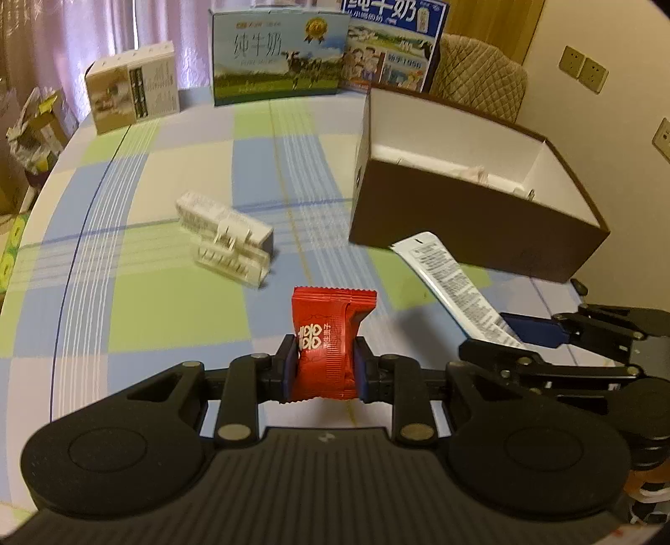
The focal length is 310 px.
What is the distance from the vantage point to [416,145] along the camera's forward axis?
1.645 ft

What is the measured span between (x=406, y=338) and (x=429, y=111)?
0.367 metres

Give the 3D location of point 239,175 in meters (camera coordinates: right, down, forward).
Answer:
(-0.125, -0.132, 0.422)

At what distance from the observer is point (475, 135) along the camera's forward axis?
1.520 feet

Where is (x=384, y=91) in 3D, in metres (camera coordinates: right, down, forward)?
(0.090, -0.278, 0.432)

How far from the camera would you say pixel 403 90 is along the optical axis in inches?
16.79

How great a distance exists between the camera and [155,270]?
12.18 inches

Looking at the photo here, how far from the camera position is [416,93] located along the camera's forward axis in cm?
42.7

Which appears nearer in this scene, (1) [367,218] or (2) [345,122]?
(1) [367,218]

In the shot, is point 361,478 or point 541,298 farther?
point 541,298

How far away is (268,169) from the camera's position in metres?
0.436

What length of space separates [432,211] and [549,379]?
22.6cm

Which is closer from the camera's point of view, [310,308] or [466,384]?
[466,384]

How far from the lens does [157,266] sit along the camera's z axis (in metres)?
0.313

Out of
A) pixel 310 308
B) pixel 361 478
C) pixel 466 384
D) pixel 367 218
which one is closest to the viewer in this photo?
pixel 361 478

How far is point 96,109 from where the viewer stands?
1.350 ft

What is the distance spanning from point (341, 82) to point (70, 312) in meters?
0.707

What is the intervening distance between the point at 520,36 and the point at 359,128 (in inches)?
29.05

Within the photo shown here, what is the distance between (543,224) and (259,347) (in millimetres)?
336

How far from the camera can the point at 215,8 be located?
42.2 centimetres

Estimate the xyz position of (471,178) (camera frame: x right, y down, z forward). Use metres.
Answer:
(0.206, -0.127, 0.401)

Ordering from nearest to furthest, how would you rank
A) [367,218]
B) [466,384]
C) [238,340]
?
[466,384] → [238,340] → [367,218]

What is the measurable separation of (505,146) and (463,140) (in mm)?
84
